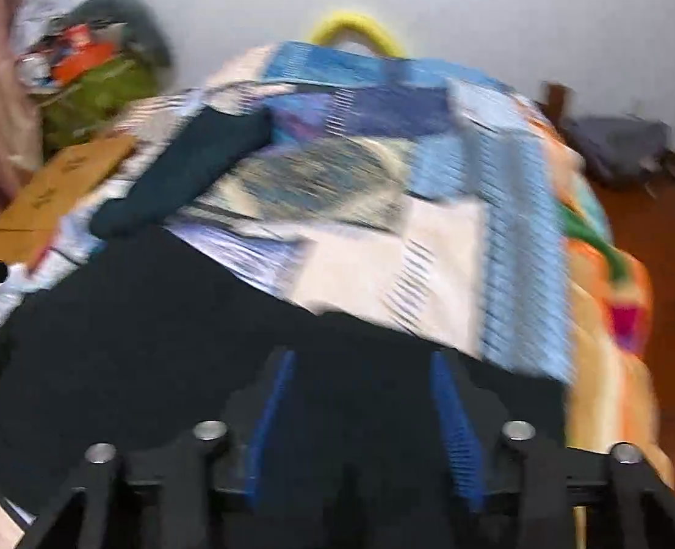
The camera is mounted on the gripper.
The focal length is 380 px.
**Question:** Is a bed visible? Yes or no?
**Answer:** yes

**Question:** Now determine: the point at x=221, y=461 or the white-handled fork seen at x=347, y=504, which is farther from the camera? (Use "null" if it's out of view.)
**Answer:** null

**Question:** Need depth of the black pants seen at x=158, y=338 from the camera. I need it in cm. A rough figure will do. (Use "null" if it's out of view.)
**Answer:** 25

